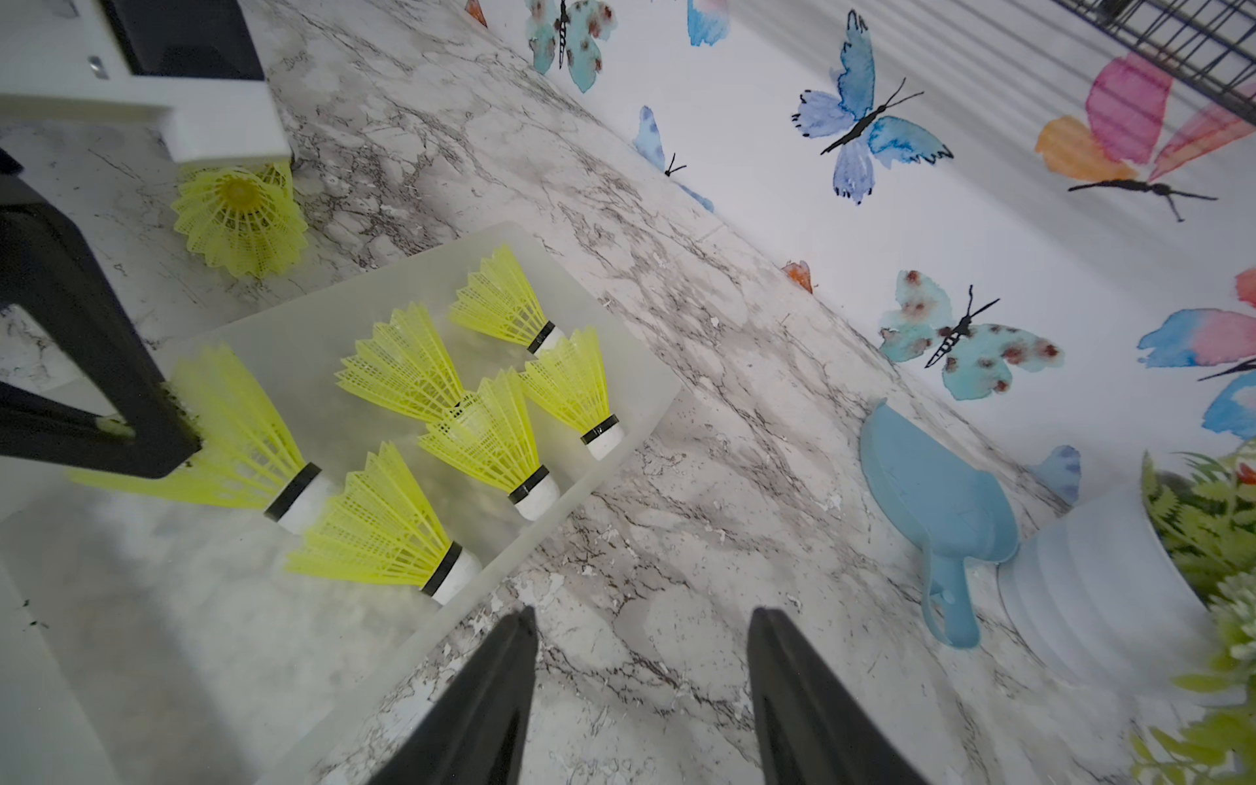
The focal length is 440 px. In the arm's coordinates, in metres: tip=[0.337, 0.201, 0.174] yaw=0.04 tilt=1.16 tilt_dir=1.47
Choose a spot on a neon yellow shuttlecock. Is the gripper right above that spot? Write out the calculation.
Neon yellow shuttlecock: at (399, 371)
Spot straight below the gripper: (529, 709)
Error right in the image: about -0.095 m
Error up in the image: about 0.130 m
Image right, in the arm's axes = (cos(yaw), sin(yaw)) = (cos(0.04), sin(0.04)) = (0.999, 0.040)
Image up, in the arm's axes = (-sin(yaw), cos(yaw)) = (-0.040, 0.999)
Move = error right * image right + error up * image up = -0.095 * (0.999, 0.040) + 0.130 * (-0.040, 0.999) = (-0.100, 0.126) m
Goal = tip + move = (0.337, 0.201) + (-0.100, 0.126) = (0.237, 0.327) m
Length of the move = sqrt((-0.100)^2 + 0.126^2) = 0.161 m
Lined up (within 0.02 m)? 0.161 >= 0.02, so no
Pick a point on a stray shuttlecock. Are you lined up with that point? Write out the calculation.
Stray shuttlecock: at (377, 538)
Spot straight below the gripper: (529, 709)
Error right in the image: about -0.078 m
Error up in the image: about 0.049 m
Image right, in the arm's axes = (cos(yaw), sin(yaw)) = (cos(0.04), sin(0.04)) = (0.999, 0.040)
Image up, in the arm's axes = (-sin(yaw), cos(yaw)) = (-0.040, 0.999)
Move = error right * image right + error up * image up = -0.078 * (0.999, 0.040) + 0.049 * (-0.040, 0.999) = (-0.080, 0.046) m
Goal = tip + move = (0.337, 0.201) + (-0.080, 0.046) = (0.257, 0.247) m
Length of the move = sqrt((-0.080)^2 + 0.046^2) = 0.092 m
Lined up (within 0.02 m)? 0.092 >= 0.02, so no
